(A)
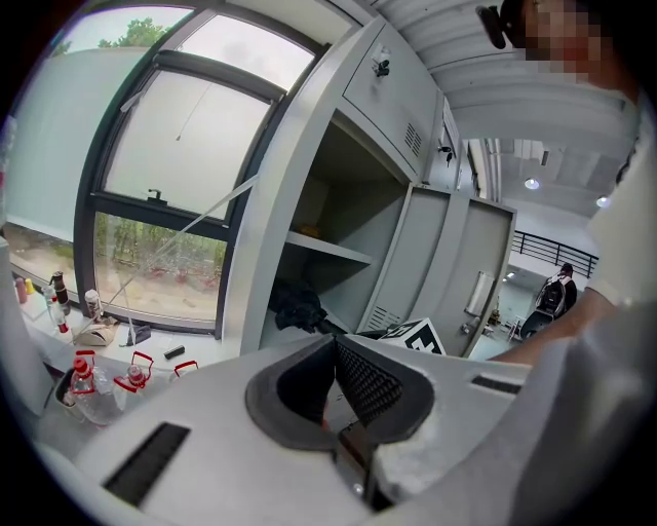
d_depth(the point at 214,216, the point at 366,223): 0.245 meters
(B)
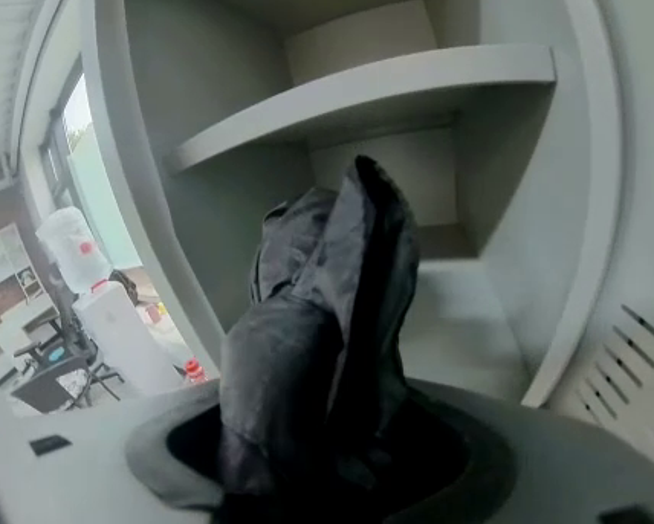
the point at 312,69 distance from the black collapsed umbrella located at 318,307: 0.483 meters
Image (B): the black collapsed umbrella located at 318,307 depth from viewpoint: 0.084 meters
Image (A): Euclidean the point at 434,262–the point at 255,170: 0.872 meters
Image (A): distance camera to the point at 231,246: 0.740 meters
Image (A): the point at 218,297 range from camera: 0.757 meters
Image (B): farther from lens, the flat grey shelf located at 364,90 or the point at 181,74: the point at 181,74
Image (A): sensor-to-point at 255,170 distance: 0.696 meters
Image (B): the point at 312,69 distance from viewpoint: 0.370 meters
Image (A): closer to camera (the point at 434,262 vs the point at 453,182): the point at 434,262
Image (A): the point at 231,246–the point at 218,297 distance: 0.306 meters
